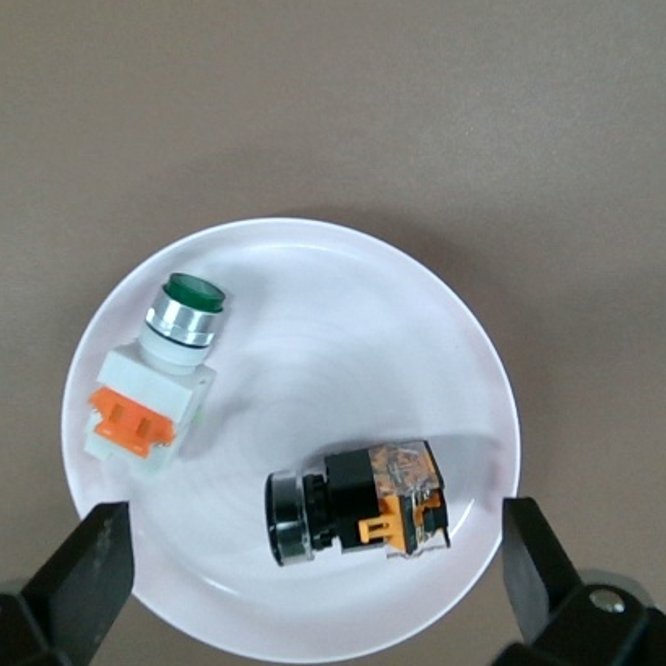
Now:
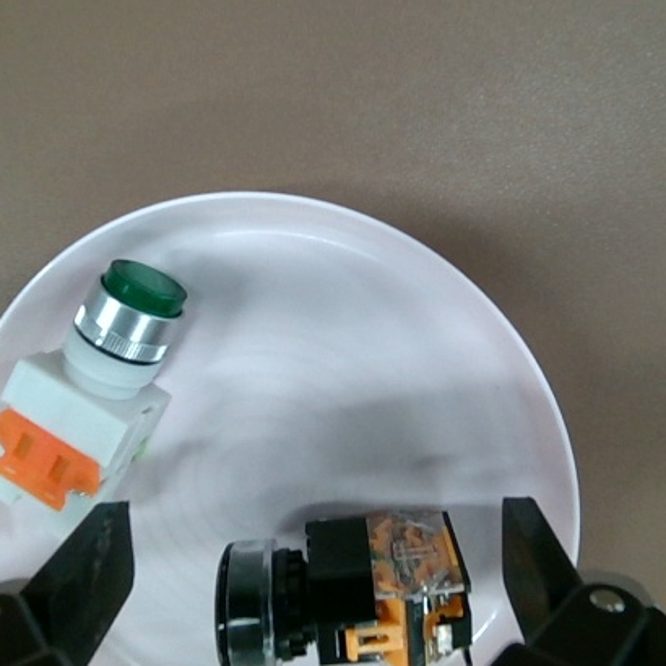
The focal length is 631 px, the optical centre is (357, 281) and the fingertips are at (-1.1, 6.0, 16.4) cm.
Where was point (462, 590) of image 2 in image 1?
[438, 487]
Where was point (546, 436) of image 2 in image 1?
[494, 383]
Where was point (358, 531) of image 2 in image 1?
[362, 458]
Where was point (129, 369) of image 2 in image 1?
[189, 351]
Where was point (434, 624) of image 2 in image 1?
[421, 514]
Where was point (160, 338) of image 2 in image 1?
[208, 328]
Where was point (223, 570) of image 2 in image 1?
[268, 490]
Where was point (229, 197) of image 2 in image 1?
[251, 223]
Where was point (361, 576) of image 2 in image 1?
[367, 484]
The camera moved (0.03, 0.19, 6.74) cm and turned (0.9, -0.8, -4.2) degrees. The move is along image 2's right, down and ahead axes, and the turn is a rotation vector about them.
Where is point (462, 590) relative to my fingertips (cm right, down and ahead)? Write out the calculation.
Match in image 1: (438, 487)
Lens distortion: small
Without the rotation = (438, 487) rotated by (-0.9, 0.8, 4.2) degrees = (432, 504)
Shift in y = 504 - 590 = -86 px
Pixels from centre = 504 - 281 = 223 px
Depth = (focal length * move down - pixels from centre * move ahead) / shift = (631 * 0.19 - 223 * 6.74) / (-86) = (119.89 - 1503.02) / (-86) = -1383.13 / (-86) = 16.1 cm
Right of the camera = (x - centre x) * depth / focal length = (462 - 357) * 16.1 / 631 = 2.7 cm
Down from the camera = (y - centre y) * depth / focal length = (590 - 281) * 16.1 / 631 = 7.9 cm
From the fingertips = (right, down, depth) - fingertips = (2.7, 7.9, 16.1) - (-1.1, 6.0, 16.4) = (3.8, 1.9, -0.3) cm
If I closed now, would that point be between the fingertips? no
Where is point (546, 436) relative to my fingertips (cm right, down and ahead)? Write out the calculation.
Match in image 1: (494, 383)
Lens distortion: small
Without the rotation = (494, 383) rotated by (-0.9, 0.8, 4.2) degrees = (495, 404)
Shift in x = 495 - 546 = -51 px
Pixels from centre = 495 - 357 = 138 px
Depth = (focal length * move right - pixels from centre * move ahead) / shift = (631 * 0.03 - 138 * 6.74) / (-51) = (18.93 - 930.12) / (-51) = -911.19 / (-51) = 17.9 cm
Right of the camera = (x - centre x) * depth / focal length = (546 - 357) * 17.9 / 631 = 5.4 cm
Down from the camera = (y - centre y) * depth / focal length = (436 - 281) * 17.9 / 631 = 4.4 cm
From the fingertips = (right, down, depth) - fingertips = (5.4, 4.4, 17.9) - (-1.1, 6.0, 16.4) = (6.5, -1.6, 1.5) cm
If I closed now, would that point be between the fingertips? no
